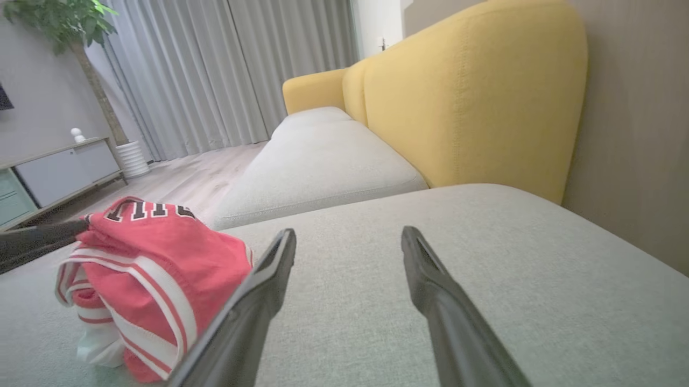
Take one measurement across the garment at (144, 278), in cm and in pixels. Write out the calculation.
True span ≈ 15.0 cm
Endpoints: (94, 363), (187, 208)
Apparent span = √((187 − 94)² + (363 − 208)²) = 181 px
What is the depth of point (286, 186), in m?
0.678
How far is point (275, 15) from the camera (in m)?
3.062
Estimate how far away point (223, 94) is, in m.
3.346
